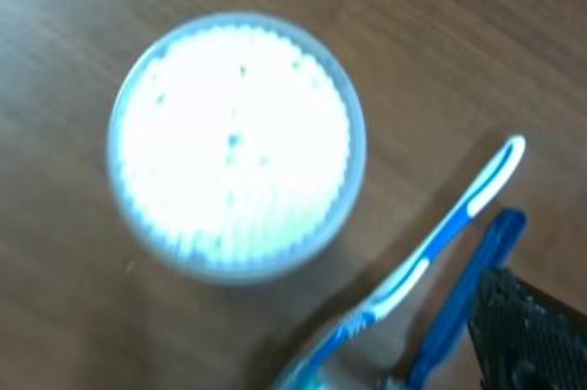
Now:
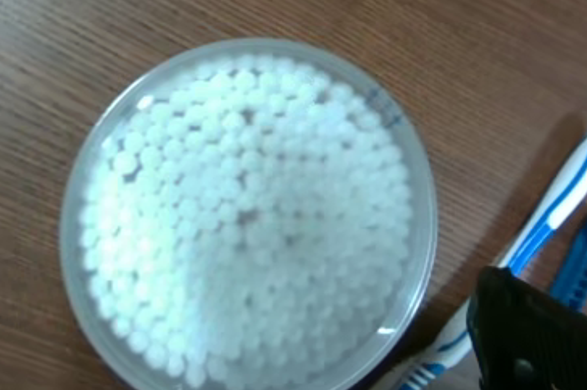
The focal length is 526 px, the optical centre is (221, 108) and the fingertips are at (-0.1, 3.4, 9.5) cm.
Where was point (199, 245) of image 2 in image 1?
[200, 156]
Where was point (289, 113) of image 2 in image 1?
[271, 72]
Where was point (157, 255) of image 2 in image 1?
[171, 159]
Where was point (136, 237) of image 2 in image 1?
[158, 144]
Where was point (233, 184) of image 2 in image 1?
[227, 116]
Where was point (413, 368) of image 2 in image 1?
[349, 317]
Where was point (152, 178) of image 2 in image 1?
[173, 103]
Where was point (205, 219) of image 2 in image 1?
[207, 136]
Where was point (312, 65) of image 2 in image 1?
[290, 38]
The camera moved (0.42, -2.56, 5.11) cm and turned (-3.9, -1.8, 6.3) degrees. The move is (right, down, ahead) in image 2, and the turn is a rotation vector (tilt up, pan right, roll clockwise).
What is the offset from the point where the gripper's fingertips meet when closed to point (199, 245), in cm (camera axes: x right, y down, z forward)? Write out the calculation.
Same point in image 1: (200, 156)
Lens distortion: small
Corrected for the turn = (200, 156) rotated by (3.9, 1.8, -6.3) degrees = (220, 121)
Shift in y = 121 - 245 = -124 px
Pixels from centre = 121 - 108 = 13 px
Depth = (focal length * move down - pixels from centre * move ahead) / shift = (526 * (-2.56) - 13 * 5.11) / (-124) = (-1346.56 - 66.43) / (-124) = -1412.99 / (-124) = 11.4 cm
Right of the camera = (x - centre x) * depth / focal length = (199 - 221) * 11.4 / 526 = -0.5 cm
Down from the camera = (y - centre y) * depth / focal length = (245 - 108) * 11.4 / 526 = 3.0 cm
Offset = (right, down, depth) - fingertips = (-0.5, 3.0, 11.4) - (-0.1, 3.4, 9.5) = (-0.4, -0.4, 1.9) cm
Would closing now pinch that exact spot? no
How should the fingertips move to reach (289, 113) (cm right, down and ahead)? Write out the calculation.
Same point in image 1: (271, 72)
Lens distortion: small
Corrected for the turn = (271, 72) rotated by (3.9, 1.8, -6.3) degrees = (282, 29)
Shift in y = 29 - 113 = -84 px
Pixels from centre = 29 - 108 = -79 px
Depth = (focal length * move down - pixels from centre * move ahead) / shift = (526 * (-2.56) - (-79) * 5.11) / (-84) = (-1346.56 - (-403.69)) / (-84) = -942.87 / (-84) = 11.2 cm
Right of the camera = (x - centre x) * depth / focal length = (289 - 221) * 11.2 / 526 = 1.4 cm
Down from the camera = (y - centre y) * depth / focal length = (113 - 108) * 11.2 / 526 = 0.1 cm
Offset = (right, down, depth) - fingertips = (1.4, 0.1, 11.2) - (-0.1, 3.4, 9.5) = (1.5, -3.3, 1.7) cm
Would closing now pinch that exact spot? no
